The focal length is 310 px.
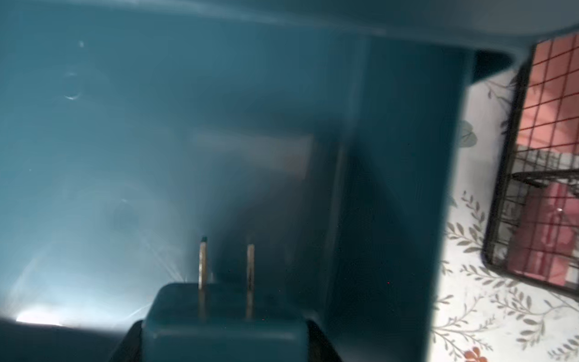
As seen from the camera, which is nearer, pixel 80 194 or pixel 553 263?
pixel 80 194

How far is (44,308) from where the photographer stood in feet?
0.354

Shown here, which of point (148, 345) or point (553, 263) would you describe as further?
point (553, 263)

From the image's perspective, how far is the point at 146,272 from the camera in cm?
11.5

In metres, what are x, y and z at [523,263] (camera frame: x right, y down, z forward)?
(0.142, 0.047, 0.226)

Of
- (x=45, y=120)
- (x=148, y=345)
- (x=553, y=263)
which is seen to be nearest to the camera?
(x=148, y=345)

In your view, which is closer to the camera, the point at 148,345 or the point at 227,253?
the point at 148,345

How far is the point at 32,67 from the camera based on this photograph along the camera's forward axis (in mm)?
103

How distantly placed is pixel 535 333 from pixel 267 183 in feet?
0.715

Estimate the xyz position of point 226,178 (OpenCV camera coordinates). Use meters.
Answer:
(-0.026, -0.001, 0.120)

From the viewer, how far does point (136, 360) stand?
0.237 feet

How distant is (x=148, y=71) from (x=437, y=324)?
22.5 centimetres

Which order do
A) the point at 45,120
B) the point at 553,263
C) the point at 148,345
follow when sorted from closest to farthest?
the point at 148,345, the point at 45,120, the point at 553,263

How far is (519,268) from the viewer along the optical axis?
0.227 m

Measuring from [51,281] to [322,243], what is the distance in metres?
0.109

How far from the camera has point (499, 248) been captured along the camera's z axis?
230 millimetres

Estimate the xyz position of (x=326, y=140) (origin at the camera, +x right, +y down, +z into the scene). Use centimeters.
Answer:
(1.4, -1.6, 12.9)

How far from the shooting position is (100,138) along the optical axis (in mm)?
109

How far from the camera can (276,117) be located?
0.124m

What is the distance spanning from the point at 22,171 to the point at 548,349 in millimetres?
316

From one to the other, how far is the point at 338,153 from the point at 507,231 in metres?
0.159

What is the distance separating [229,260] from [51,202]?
74mm

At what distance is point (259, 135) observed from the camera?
0.122 meters
